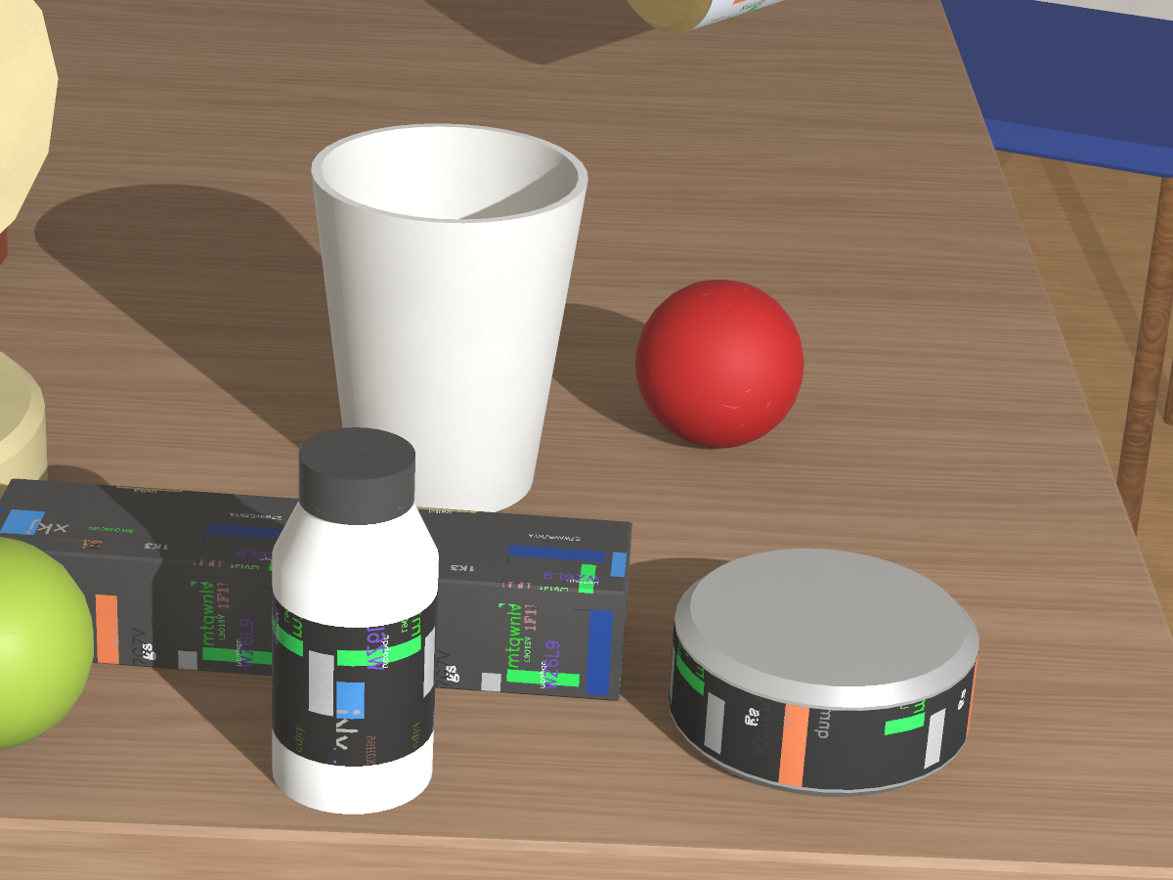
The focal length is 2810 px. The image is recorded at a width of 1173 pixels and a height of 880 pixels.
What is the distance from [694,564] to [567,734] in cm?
10.9

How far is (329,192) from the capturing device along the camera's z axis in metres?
0.856

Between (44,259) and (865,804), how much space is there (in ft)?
1.476

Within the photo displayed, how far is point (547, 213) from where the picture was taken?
0.852 metres

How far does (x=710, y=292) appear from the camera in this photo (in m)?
0.930

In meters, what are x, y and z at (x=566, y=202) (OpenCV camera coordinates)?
(-0.006, -0.072, 0.858)

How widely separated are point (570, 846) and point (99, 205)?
47.2 centimetres

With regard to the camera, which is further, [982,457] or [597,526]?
[982,457]

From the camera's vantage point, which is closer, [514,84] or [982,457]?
[982,457]

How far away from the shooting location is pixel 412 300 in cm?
85.5

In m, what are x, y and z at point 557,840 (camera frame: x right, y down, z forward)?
(-0.008, 0.105, 0.739)

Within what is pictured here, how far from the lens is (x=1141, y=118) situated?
274.1 cm

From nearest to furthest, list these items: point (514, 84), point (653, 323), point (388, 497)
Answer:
point (388, 497)
point (653, 323)
point (514, 84)

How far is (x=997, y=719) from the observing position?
0.805 meters

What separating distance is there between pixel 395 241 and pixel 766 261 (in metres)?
0.289

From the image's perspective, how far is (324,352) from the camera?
1.007 metres

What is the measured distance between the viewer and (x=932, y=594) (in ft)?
2.613
